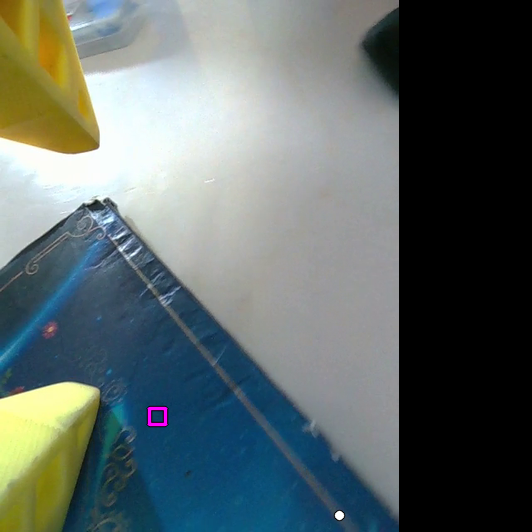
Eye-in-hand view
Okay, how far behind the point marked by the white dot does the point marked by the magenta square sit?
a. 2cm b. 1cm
a
